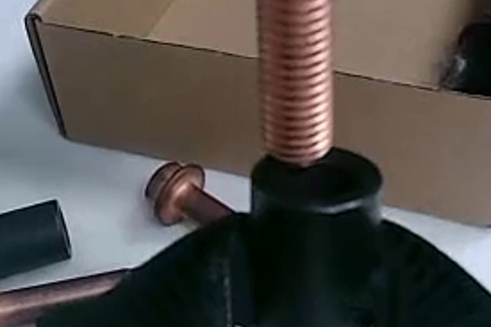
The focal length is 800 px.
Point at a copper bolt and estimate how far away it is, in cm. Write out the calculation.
Location: (175, 193)
Edges: (157, 218), (205, 184)
Size in the image = √((205 - 157)² + (218 - 184)²) = 59 px
True size ≈ 1.8 cm
Depth = focal length × true size / size in the image = 800 × 1.8 / 59 = 24.4 cm
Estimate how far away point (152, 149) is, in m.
0.268
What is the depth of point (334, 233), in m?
0.117
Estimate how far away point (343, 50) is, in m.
0.307
